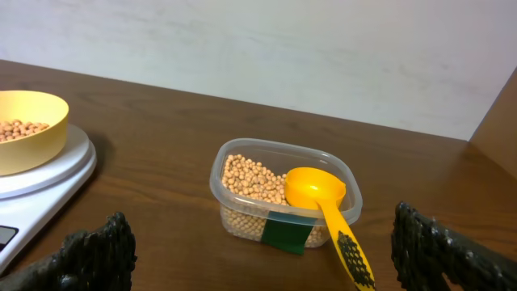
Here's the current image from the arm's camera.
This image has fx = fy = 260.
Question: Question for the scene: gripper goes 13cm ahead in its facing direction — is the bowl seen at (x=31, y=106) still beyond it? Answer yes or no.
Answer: yes

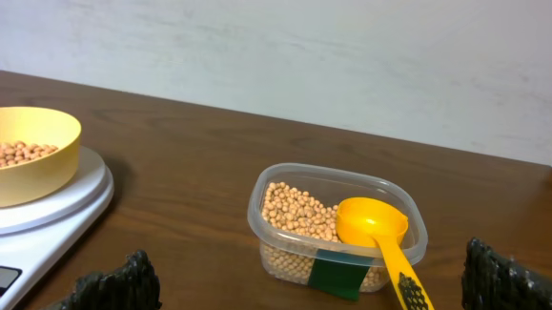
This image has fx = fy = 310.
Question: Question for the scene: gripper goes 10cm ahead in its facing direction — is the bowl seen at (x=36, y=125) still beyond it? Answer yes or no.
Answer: yes

